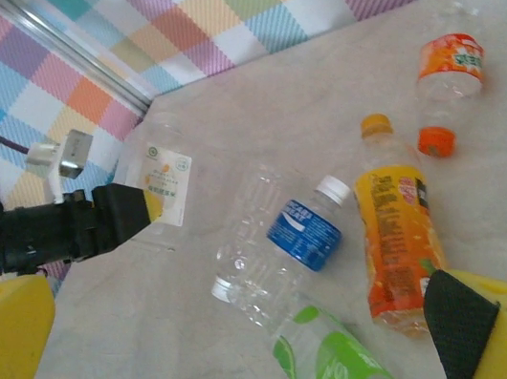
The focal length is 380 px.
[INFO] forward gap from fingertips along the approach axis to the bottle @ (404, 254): 6 inches
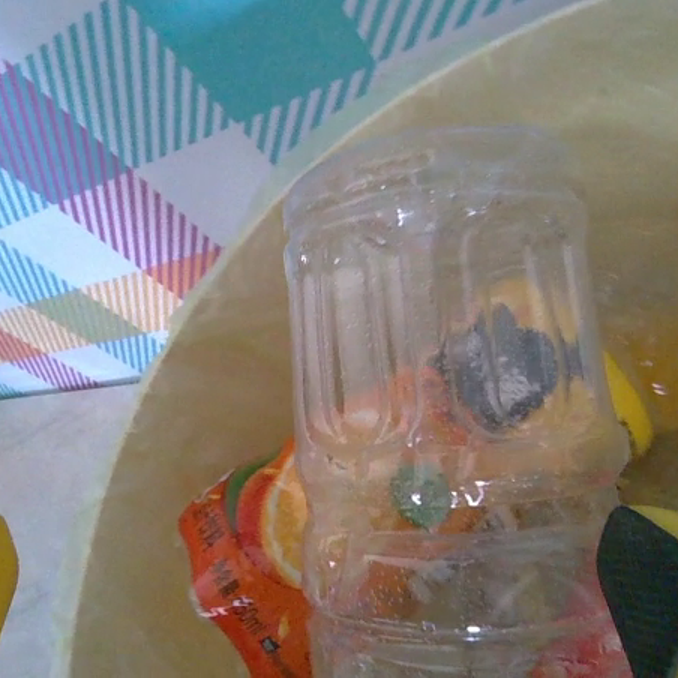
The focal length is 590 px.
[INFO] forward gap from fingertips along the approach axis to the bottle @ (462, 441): 2 inches
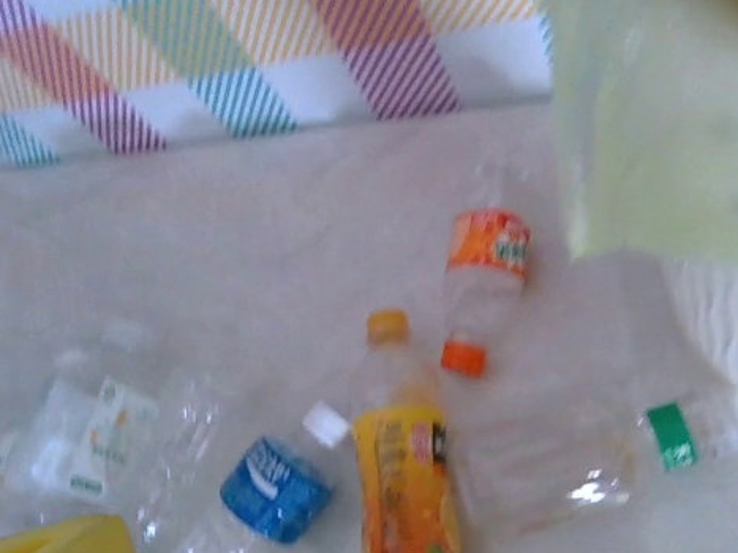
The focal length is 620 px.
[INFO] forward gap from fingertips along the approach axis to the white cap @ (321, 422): 11 inches
